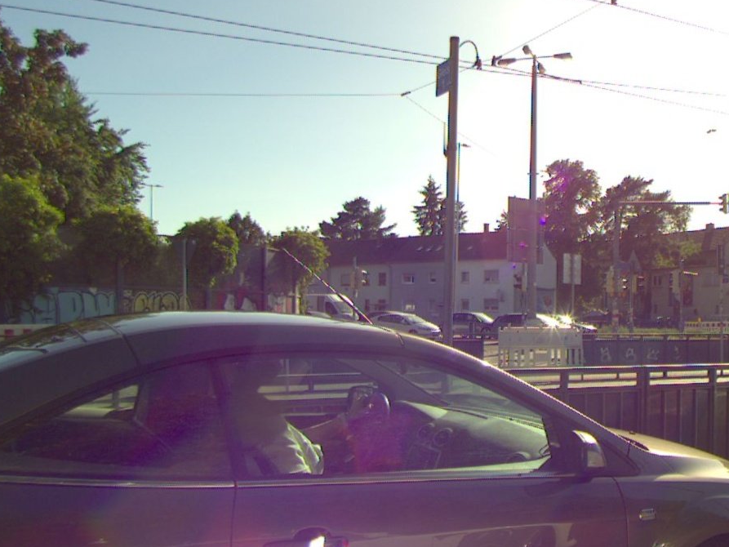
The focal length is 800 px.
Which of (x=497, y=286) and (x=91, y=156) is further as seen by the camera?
(x=497, y=286)

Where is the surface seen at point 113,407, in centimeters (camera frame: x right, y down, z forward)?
(-101, 53, 345)

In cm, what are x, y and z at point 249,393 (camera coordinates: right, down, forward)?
(-43, 44, 312)

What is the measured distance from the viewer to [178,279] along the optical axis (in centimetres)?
2169

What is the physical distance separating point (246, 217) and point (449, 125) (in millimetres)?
34845

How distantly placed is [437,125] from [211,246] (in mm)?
20829

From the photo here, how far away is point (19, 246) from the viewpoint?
2212 centimetres

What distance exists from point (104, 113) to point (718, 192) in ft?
115

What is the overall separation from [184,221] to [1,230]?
17.0ft

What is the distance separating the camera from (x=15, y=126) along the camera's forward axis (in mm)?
26618

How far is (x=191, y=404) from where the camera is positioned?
10.3 ft

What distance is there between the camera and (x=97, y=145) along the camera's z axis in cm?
5200

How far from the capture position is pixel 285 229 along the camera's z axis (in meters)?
30.6

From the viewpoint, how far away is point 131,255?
928 inches

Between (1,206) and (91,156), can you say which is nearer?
(1,206)

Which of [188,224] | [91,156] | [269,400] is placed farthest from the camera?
[91,156]

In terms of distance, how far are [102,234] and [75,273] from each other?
1300 mm

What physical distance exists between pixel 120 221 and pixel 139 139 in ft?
97.6

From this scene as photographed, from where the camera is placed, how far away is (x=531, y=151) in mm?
34467

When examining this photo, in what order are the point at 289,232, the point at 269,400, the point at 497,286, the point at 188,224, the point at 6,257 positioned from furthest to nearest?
the point at 497,286
the point at 289,232
the point at 188,224
the point at 6,257
the point at 269,400

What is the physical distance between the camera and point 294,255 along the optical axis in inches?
1202

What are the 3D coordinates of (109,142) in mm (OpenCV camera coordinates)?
(-15161, -7590, 51976)

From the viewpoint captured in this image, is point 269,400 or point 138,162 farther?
point 138,162
